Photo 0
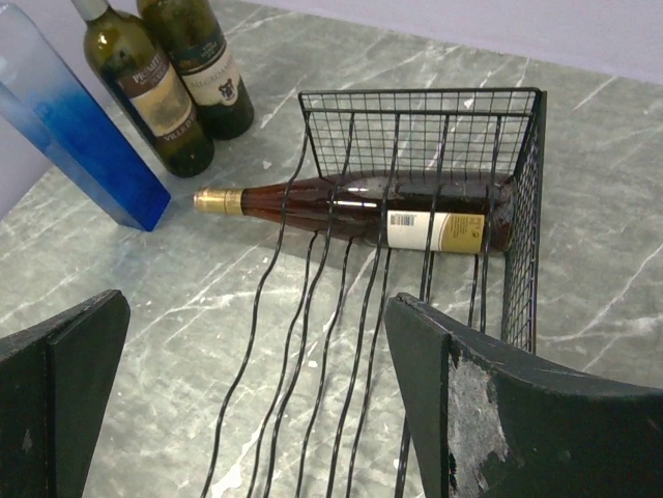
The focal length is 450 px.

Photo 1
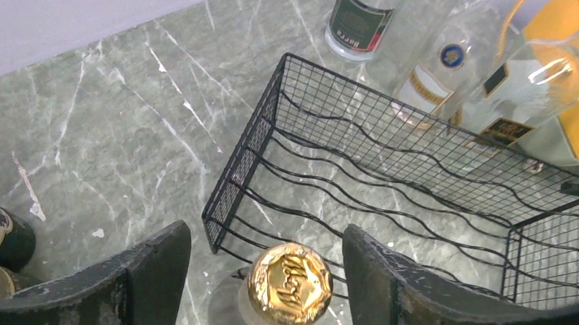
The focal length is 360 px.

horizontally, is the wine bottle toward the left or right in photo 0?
Right.
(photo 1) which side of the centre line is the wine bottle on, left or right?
Right.
